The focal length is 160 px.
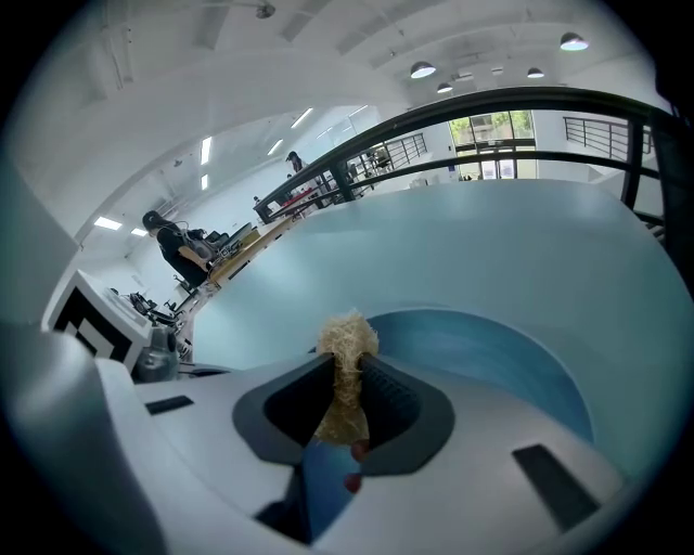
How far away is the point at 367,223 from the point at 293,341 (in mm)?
341

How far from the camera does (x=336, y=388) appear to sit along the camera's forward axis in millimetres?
95

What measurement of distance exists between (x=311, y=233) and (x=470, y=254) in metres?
0.501

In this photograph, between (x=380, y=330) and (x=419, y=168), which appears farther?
(x=419, y=168)

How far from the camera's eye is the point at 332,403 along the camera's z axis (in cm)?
9.4

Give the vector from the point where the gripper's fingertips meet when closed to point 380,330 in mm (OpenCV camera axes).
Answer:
(38, 5, 43)

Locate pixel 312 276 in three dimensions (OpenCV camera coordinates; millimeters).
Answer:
(-72, 14, 333)

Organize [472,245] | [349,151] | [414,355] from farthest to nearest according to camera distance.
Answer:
[349,151]
[472,245]
[414,355]

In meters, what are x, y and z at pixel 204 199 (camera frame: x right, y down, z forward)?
(-4.490, -2.202, 3.856)

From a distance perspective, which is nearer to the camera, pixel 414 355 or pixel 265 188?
pixel 414 355

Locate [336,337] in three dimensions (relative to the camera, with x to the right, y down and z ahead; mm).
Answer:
(-8, 47, 107)

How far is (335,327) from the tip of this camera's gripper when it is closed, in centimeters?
1.3

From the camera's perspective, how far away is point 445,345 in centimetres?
12.3

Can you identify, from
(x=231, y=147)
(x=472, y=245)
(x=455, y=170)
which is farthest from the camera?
(x=455, y=170)

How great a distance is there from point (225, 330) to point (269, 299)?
14.2 centimetres

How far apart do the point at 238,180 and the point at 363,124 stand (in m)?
4.407

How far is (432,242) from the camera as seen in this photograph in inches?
10.00

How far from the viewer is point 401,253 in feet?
0.879

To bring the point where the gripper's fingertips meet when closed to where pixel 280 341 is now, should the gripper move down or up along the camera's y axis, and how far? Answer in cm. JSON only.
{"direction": "down", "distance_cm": 5.7}

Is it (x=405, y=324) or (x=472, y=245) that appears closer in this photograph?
(x=405, y=324)

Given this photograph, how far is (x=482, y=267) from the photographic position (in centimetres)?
17.3

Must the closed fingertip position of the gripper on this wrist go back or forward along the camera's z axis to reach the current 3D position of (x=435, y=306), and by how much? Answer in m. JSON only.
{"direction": "forward", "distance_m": 0.061}

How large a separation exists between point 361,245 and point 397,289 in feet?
0.536

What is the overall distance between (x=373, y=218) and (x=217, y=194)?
6.099 meters

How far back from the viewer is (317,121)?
4170 millimetres

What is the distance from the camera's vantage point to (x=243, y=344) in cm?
25.3

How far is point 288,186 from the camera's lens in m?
1.260
